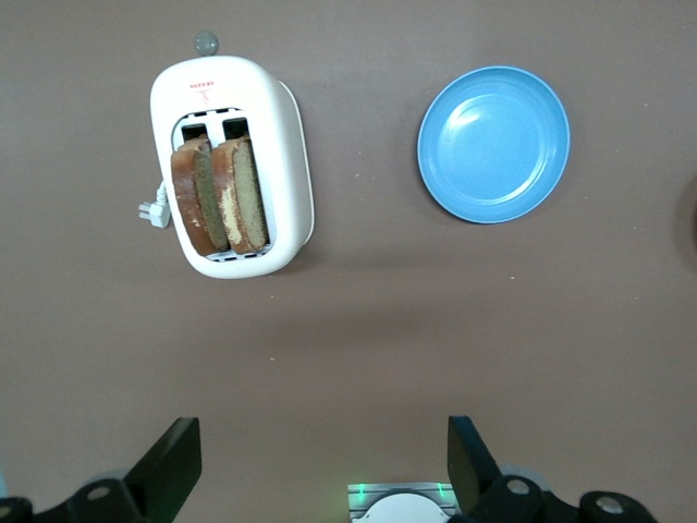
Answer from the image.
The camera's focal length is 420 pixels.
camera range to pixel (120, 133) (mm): 567
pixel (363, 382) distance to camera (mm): 657
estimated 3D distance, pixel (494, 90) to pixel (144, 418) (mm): 715
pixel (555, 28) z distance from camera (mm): 532
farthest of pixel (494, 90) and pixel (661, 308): pixel (661, 308)
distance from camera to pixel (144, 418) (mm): 676
